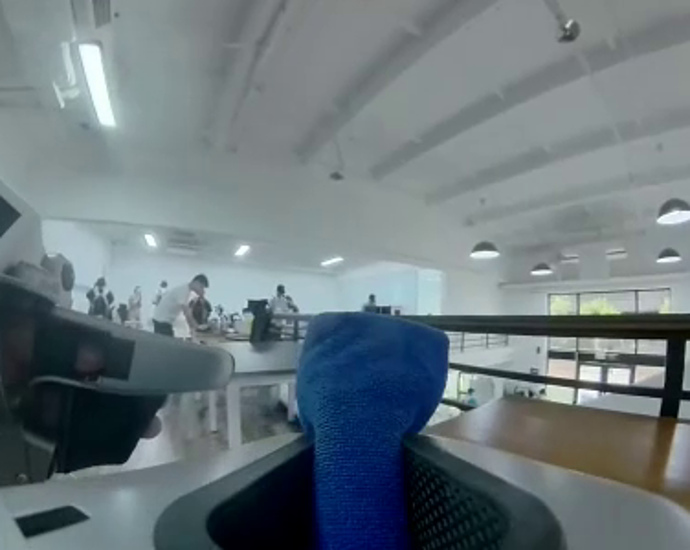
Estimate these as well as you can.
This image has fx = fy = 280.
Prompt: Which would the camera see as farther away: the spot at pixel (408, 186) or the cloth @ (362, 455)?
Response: the spot at pixel (408, 186)

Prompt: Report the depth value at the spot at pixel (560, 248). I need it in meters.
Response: 4.959 meters

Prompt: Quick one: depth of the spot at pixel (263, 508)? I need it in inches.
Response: 2.5 inches

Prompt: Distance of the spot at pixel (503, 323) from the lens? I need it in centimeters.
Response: 96.9 centimeters

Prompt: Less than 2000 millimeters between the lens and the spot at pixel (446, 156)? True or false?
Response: false

